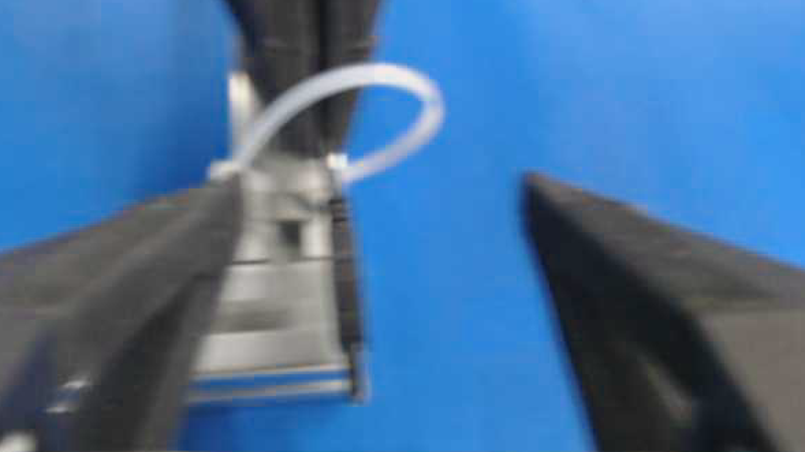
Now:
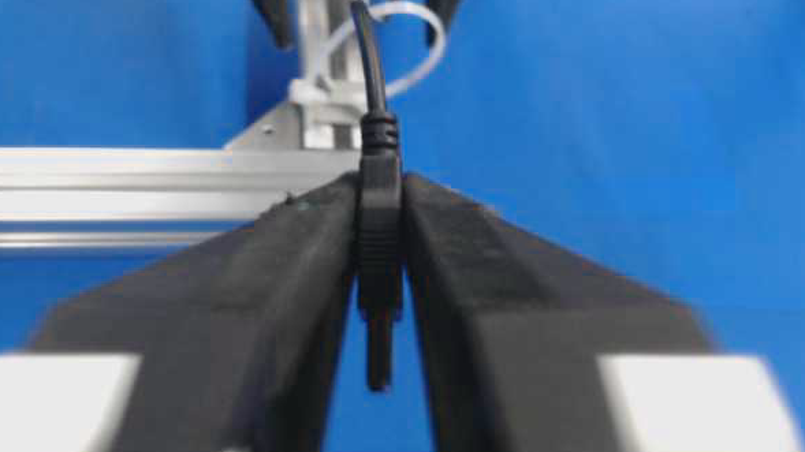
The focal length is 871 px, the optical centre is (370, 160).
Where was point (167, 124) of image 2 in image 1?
[53, 216]
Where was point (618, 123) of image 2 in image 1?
[679, 173]
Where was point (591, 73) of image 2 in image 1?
[637, 101]
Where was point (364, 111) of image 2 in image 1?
[321, 200]
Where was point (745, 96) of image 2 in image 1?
out of view
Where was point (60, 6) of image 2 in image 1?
out of view
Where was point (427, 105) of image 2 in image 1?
[416, 164]
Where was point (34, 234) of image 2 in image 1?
out of view
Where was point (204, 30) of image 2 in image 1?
[108, 72]
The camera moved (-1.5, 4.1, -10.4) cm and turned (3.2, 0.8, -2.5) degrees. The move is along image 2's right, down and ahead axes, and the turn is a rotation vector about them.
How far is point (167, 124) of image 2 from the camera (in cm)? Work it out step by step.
Same point in image 1: (53, 216)
Lens distortion: small
Corrected for the turn = (53, 216) rotated by (-3.2, -0.8, 2.5) degrees = (34, 251)
Parallax in x = 34 - 167 = -133 px
Pixels from centre = 34 - 370 = -336 px
Depth = (focal length * move right - pixels from centre * move ahead) / parallax = (871 * (-1.5) - (-336) * (-10.4)) / (-133) = (-1306.5 - 3494.4) / (-133) = -4800.9 / (-133) = 36.1 cm
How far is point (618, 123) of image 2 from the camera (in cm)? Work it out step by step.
Same point in image 1: (679, 173)
Lens distortion: small
Corrected for the turn = (679, 173) rotated by (-3.2, -0.8, 2.5) degrees = (664, 235)
Parallax in y = 235 - 123 = 112 px
Pixels from centre = 235 - 160 = 75 px
Depth = (focal length * move down - pixels from centre * move ahead) / parallax = (871 * 4.1 - 75 * (-10.4)) / 112 = (3571.1 - (-780)) / 112 = 4351.1 / 112 = 38.8 cm
